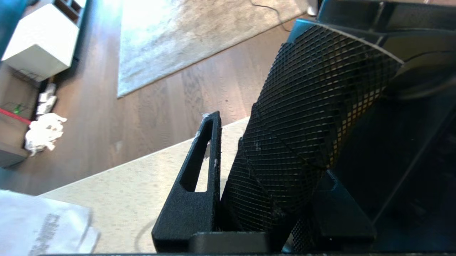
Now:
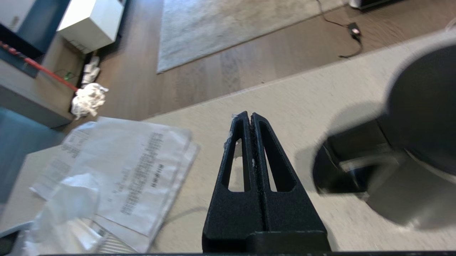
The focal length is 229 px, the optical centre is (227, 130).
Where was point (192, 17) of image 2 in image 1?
[151, 35]
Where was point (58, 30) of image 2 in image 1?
[3, 59]
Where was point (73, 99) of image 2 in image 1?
[26, 134]
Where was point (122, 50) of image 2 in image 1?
[80, 75]
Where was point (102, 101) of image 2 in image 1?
[59, 133]
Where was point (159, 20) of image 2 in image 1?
[117, 39]
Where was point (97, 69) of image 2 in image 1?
[54, 97]
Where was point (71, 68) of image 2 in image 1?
[21, 99]
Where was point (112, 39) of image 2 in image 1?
[67, 64]
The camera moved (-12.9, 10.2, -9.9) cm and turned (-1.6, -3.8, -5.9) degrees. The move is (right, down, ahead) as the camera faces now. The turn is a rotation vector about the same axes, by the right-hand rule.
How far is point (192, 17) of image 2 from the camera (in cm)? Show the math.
Match in image 1: (151, 35)
Lens distortion: small
Without the rotation = (151, 35) rotated by (1.6, 3.8, 5.9) degrees = (177, 23)
Parallax in x = 177 − 192 = -15 px
Pixels from centre = 177 − 227 = -50 px
Depth = (focal length × move right − pixels from centre × move ahead) ÷ parallax = (229 × (-12.9) − (-50) × (-9.9)) ÷ (-15) = (-2954.1 − 495) ÷ (-15) = -3449.1 ÷ (-15) = 229.9 cm
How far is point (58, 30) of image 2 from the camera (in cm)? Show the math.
Match in image 1: (3, 59)
Lens distortion: small
Without the rotation = (3, 59) rotated by (1.6, 3.8, 5.9) degrees = (37, 35)
Parallax in x = 37 − 58 = -21 px
Pixels from centre = 37 − 227 = -190 px
Depth = (focal length × move right − pixels from centre × move ahead) ÷ parallax = (229 × (-12.9) − (-190) × (-9.9)) ÷ (-21) = (-2954.1 − 1881) ÷ (-21) = -4835.1 ÷ (-21) = 230.2 cm
